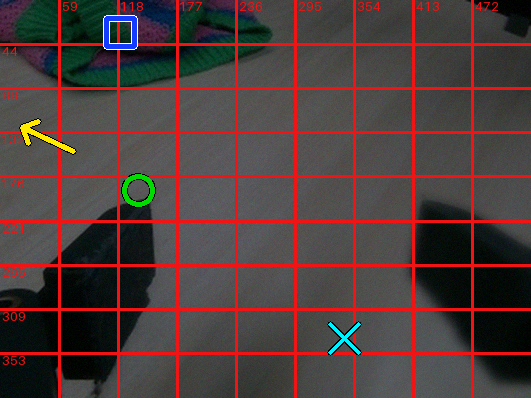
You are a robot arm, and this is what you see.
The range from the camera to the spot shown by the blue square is 8.4 inches.
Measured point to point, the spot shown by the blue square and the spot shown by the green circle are 4.3 inches apart.
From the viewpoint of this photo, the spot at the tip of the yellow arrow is 7.1 inches away.
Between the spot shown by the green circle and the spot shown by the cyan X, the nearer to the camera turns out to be the spot shown by the cyan X.
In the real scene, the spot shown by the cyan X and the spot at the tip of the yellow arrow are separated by 7.3 inches, point to point.
